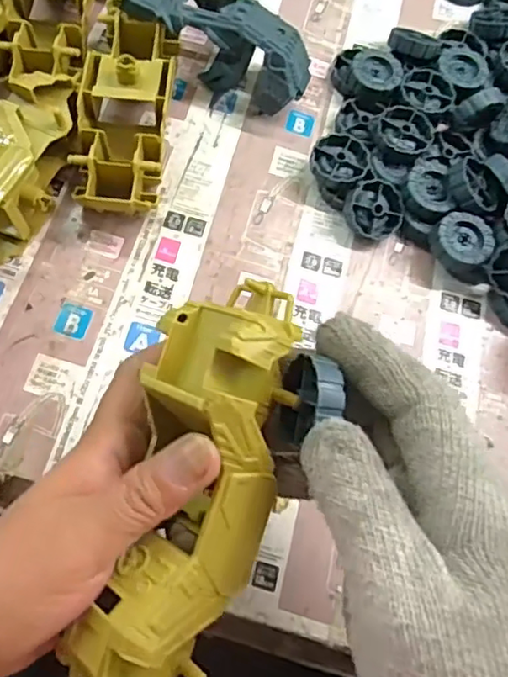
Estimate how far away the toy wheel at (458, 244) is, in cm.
40.3
